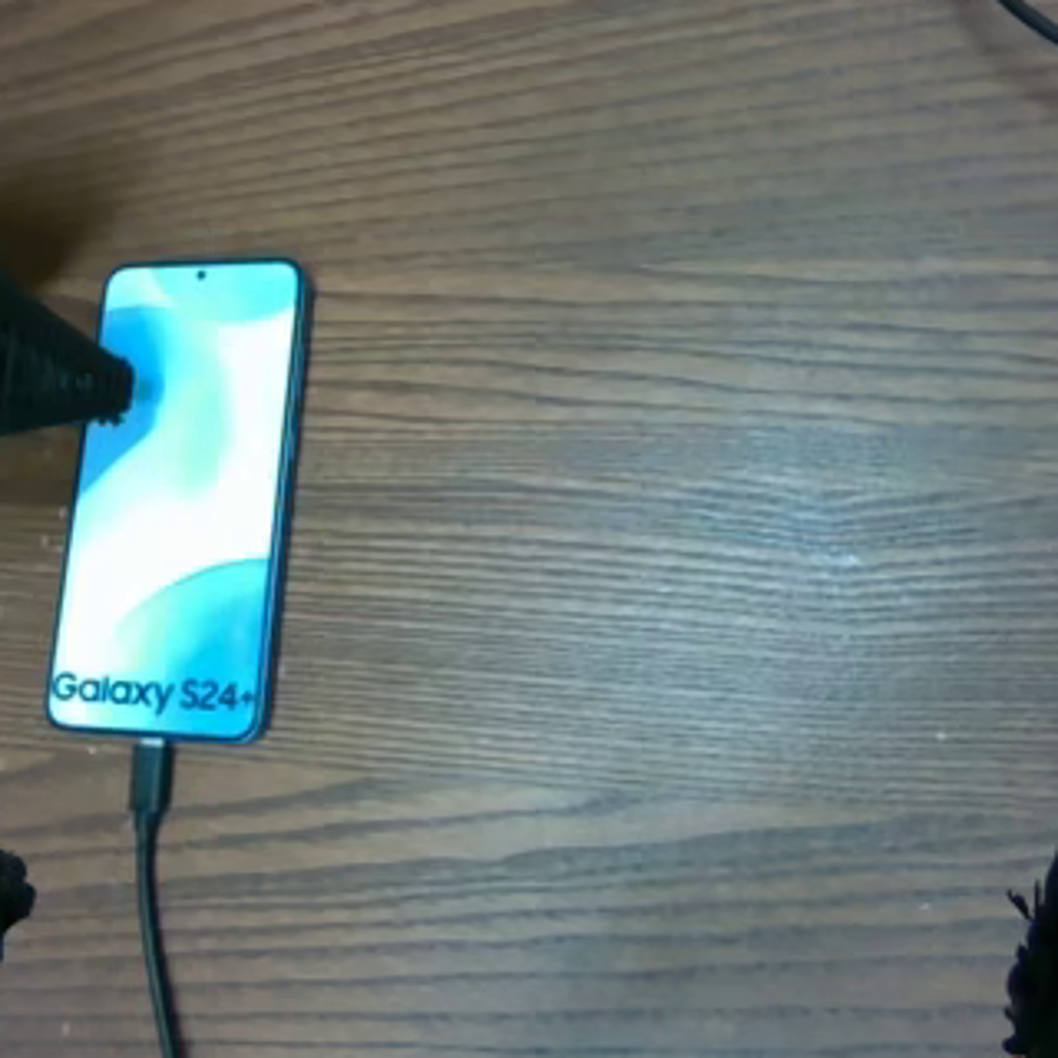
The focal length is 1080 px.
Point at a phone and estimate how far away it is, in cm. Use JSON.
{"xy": [163, 656], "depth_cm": 34.0}
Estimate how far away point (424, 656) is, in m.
0.331
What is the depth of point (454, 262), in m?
0.357
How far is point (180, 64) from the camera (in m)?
0.398
